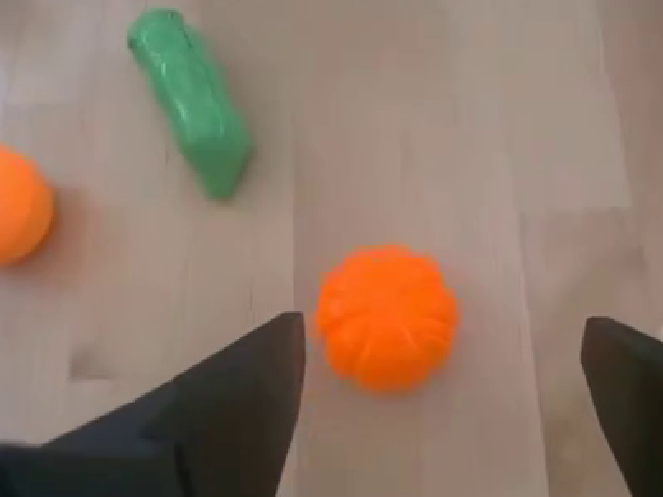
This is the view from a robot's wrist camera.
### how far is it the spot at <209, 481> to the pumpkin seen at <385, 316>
116 millimetres.

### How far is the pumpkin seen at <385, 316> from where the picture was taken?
178 millimetres.

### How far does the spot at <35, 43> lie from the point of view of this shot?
289 millimetres.

